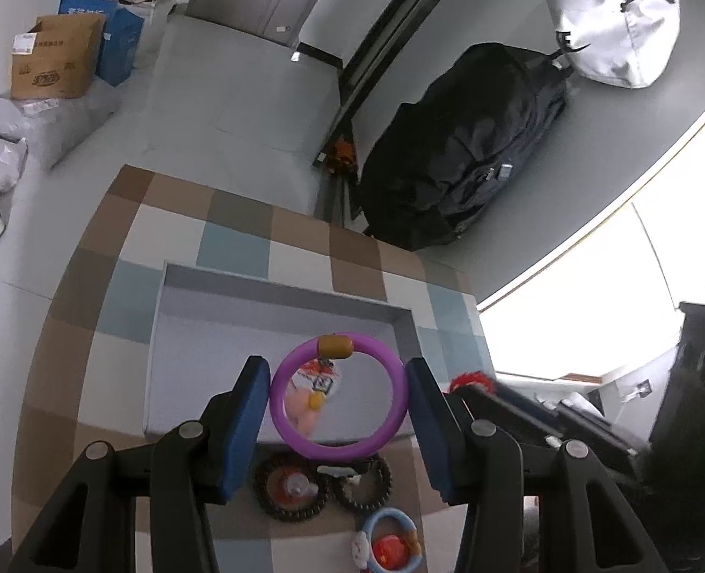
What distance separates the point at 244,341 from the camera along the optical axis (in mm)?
230

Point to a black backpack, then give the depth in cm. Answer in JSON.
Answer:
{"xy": [465, 150], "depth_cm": 45.7}

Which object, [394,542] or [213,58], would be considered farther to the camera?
[213,58]

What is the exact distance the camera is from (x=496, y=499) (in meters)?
0.053

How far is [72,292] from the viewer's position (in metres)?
0.170

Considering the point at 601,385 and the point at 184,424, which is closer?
the point at 184,424

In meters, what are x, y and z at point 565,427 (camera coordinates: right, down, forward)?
(0.113, 0.073, 0.136)

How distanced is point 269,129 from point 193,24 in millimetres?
1298

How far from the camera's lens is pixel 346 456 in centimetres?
10.0

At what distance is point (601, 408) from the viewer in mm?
1376

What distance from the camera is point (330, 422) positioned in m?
0.229

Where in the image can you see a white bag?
(610,16)

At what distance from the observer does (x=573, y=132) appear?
407mm

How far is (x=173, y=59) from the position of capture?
1.113 metres

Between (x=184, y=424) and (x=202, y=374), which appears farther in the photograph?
(x=202, y=374)

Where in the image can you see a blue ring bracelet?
(390, 545)

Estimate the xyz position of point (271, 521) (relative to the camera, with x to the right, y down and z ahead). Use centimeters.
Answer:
(-4.9, 15.1, 16.9)

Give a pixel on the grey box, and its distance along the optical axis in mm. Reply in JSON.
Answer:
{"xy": [229, 327], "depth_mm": 228}

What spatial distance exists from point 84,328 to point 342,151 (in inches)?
43.93

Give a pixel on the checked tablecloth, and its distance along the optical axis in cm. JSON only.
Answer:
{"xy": [84, 338], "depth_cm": 16.2}

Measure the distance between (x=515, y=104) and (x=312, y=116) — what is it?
1.225m

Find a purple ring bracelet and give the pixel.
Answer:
(291, 432)

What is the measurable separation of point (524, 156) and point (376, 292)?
14.08 inches
